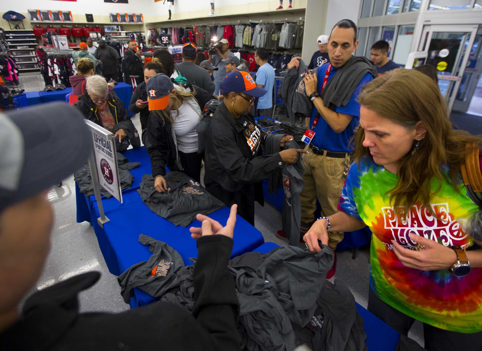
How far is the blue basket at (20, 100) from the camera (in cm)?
538.7
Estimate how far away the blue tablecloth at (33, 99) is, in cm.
566.4
